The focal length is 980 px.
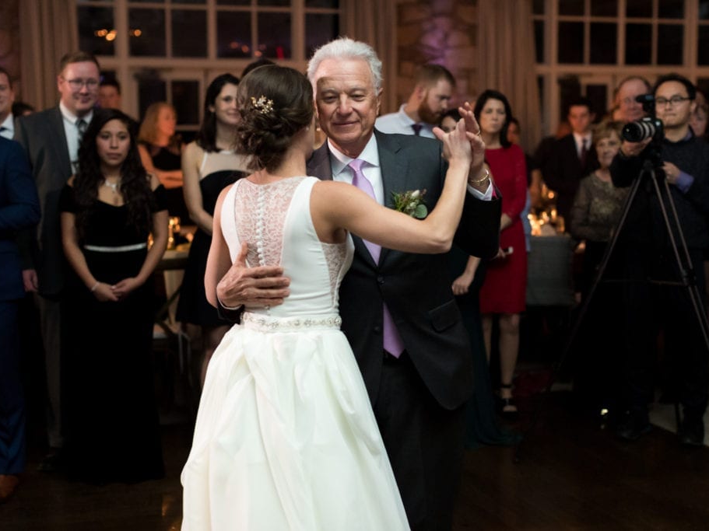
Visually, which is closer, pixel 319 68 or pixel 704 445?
pixel 319 68

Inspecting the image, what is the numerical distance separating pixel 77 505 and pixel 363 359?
6.52 ft

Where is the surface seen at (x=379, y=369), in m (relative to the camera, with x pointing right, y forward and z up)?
(0.06, 2.52, -0.27)

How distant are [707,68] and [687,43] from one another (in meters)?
0.34

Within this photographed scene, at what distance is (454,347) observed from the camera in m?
2.61

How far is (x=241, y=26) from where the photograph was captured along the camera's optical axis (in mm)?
9533

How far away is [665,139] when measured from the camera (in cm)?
480

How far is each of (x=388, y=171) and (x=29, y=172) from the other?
2.23 m

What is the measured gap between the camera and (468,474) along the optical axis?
4343 millimetres

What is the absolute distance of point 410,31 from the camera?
372 inches

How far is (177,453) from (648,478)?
2176mm

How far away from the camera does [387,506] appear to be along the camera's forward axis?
7.46 feet

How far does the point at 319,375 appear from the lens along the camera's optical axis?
2.28 metres

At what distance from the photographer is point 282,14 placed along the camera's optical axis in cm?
961

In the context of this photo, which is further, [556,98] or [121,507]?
[556,98]

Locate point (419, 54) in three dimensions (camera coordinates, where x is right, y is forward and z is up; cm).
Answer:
(63, 946, 205)

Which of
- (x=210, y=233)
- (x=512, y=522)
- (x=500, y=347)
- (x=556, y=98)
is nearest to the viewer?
(x=512, y=522)

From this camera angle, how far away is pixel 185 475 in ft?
7.64

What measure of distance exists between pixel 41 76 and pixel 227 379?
6.96 meters

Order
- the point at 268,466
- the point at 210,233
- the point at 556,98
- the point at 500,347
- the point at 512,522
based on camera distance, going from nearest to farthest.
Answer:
the point at 268,466 < the point at 512,522 < the point at 210,233 < the point at 500,347 < the point at 556,98

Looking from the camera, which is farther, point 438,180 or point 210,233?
point 210,233

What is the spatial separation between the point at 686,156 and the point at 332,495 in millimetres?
3196

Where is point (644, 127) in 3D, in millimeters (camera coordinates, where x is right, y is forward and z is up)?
(1243, 4212, 595)
